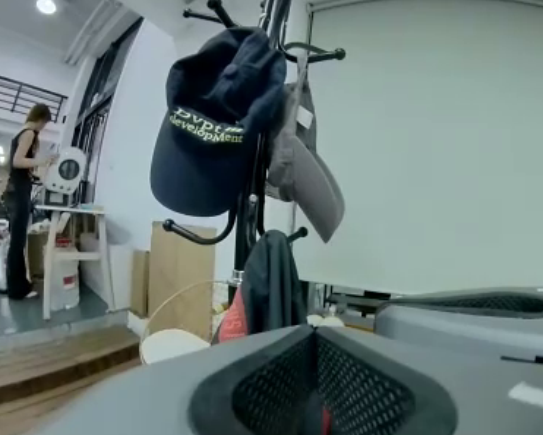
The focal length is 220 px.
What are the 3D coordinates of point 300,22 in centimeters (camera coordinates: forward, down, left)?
(113.7, -124.5, -13.4)

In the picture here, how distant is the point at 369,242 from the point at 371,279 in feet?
0.590

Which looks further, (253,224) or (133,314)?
(133,314)

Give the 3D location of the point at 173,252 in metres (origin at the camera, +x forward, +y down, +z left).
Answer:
(1.364, 0.217, 0.618)

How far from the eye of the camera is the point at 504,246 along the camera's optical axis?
0.650 meters

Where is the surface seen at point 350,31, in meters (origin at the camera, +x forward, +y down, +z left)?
(1.081, -1.176, -0.444)

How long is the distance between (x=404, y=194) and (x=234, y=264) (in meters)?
0.900

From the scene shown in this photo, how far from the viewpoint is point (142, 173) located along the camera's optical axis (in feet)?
5.459

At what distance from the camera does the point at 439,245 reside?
2.653 feet

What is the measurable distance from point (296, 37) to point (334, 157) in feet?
2.604

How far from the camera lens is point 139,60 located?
201.0 cm

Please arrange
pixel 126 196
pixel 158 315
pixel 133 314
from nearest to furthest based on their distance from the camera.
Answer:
pixel 158 315, pixel 133 314, pixel 126 196

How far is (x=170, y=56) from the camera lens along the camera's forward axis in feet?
5.535

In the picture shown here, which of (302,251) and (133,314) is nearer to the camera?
(302,251)

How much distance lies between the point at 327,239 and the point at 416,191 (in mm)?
849

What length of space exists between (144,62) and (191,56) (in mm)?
2554

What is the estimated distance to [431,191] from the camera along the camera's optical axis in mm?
843

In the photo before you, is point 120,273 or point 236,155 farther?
point 120,273

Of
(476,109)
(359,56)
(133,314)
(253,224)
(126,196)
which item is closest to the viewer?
(253,224)

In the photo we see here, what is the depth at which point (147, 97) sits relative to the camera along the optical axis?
178.2 centimetres

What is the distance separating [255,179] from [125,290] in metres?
1.794

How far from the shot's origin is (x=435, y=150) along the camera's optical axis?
32.94 inches

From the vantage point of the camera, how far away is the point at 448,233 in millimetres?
791
